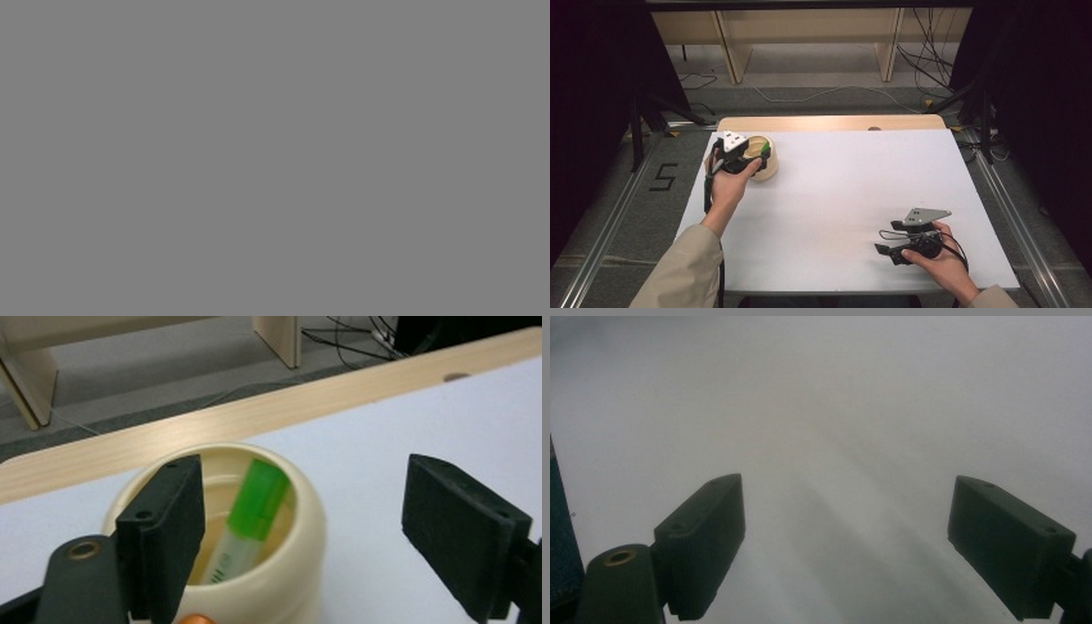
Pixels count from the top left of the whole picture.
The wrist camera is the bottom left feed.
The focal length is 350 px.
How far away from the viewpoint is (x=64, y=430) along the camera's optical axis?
158.8 cm

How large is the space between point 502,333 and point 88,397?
6.114ft

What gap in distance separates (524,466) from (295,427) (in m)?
0.210

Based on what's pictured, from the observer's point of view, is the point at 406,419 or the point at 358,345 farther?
the point at 358,345

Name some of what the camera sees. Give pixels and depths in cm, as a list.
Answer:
- cream round pot (289, 574): 13.6 cm
- green cap (257, 503): 17.5 cm

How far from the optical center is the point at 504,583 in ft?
0.234

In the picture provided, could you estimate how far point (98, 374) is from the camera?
6.413 ft

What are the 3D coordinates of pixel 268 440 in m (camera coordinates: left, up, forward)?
(0.002, 0.029, 0.339)

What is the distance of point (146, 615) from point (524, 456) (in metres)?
0.356

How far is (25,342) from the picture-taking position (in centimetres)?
140.8

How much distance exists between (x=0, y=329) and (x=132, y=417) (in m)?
0.592

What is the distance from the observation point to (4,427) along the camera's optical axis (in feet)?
5.349

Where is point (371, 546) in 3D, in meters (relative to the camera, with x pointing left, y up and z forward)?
(-0.072, -0.054, 0.251)

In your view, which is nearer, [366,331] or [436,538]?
[436,538]

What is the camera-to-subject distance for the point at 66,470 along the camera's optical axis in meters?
0.353

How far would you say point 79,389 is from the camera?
184.7cm

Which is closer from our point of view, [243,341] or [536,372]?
[536,372]

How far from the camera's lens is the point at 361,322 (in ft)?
6.664
